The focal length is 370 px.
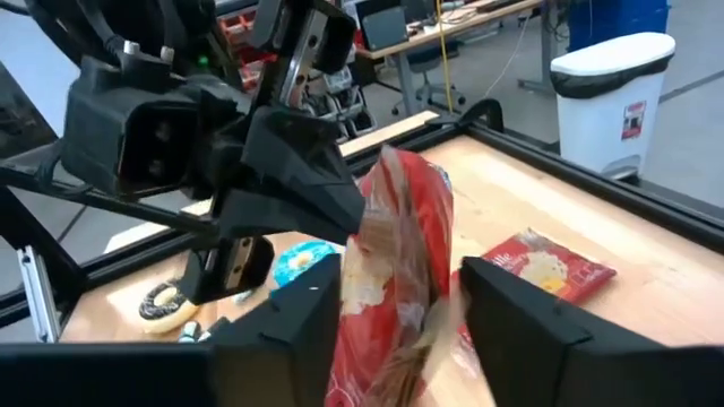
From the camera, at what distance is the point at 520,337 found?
0.236 feet

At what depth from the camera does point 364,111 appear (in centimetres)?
234.2

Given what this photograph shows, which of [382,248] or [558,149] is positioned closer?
[382,248]

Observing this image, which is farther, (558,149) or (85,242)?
(85,242)

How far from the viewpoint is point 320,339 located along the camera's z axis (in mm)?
79

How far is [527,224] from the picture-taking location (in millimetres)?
447

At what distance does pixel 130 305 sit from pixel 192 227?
0.480 ft

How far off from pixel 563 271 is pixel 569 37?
3056mm

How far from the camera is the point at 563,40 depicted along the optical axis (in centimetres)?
280.2

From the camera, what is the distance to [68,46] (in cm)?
17.9

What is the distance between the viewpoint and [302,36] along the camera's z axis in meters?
0.18

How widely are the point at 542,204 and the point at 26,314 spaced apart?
31.14 inches

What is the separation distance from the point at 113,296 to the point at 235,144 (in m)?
0.52

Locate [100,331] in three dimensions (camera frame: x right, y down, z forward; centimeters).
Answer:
(-36.3, 17.3, 49.7)

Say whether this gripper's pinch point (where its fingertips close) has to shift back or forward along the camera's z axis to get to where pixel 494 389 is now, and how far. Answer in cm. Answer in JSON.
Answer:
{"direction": "back", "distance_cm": 2.5}

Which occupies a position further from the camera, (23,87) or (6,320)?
(23,87)

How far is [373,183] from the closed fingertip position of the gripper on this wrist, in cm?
3.2

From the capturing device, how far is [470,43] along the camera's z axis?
4859 mm

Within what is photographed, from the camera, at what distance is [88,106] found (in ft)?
0.50

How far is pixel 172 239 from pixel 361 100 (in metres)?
1.84

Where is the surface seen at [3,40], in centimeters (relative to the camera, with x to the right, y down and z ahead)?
(-285.4, -131.5, 288.2)

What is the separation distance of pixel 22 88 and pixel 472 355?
418.8 centimetres

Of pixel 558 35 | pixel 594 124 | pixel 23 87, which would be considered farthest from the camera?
pixel 23 87

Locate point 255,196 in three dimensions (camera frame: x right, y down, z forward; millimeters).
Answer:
(-56, -5, 189)

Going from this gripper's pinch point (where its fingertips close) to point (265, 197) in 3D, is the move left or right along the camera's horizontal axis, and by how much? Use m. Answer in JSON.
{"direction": "left", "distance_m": 0.062}

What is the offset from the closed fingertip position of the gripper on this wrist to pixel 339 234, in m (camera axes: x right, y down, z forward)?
(-0.023, -0.004, 0.071)

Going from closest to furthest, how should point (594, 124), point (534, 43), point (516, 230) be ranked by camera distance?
point (516, 230) → point (594, 124) → point (534, 43)
